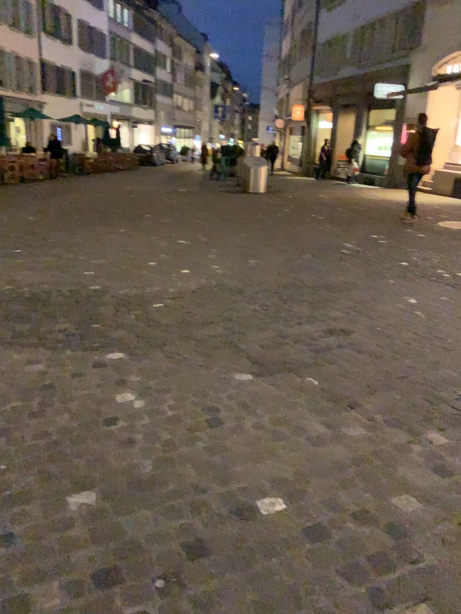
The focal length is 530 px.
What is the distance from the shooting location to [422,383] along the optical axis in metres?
2.91

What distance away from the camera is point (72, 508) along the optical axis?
6.25 ft

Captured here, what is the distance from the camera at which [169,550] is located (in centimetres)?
172

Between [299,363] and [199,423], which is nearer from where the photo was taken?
[199,423]

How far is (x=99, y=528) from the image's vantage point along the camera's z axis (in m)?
1.81

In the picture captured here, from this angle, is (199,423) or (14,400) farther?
(14,400)

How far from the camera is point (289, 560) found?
169cm

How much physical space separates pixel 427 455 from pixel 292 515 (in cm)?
72

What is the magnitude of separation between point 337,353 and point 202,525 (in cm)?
170

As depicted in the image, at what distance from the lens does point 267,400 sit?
2.69m

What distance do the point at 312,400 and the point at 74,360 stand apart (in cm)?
141

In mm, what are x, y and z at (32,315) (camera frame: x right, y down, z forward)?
(-1467, 63, 3930)

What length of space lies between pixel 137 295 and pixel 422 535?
308 cm

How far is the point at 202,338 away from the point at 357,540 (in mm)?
1916

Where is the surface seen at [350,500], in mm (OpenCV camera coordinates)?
(438, 710, 1966)

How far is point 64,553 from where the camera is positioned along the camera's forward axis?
1.71m

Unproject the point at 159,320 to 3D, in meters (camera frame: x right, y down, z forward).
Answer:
(-0.51, 0.10, 3.82)

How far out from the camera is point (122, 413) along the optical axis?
2551 millimetres

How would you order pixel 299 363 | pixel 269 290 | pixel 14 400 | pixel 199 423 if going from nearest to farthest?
pixel 199 423 → pixel 14 400 → pixel 299 363 → pixel 269 290

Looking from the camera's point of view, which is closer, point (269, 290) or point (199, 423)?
point (199, 423)

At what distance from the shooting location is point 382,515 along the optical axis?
1.89 meters

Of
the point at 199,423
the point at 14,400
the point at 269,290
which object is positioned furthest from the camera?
the point at 269,290

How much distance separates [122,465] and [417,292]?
3.26 metres
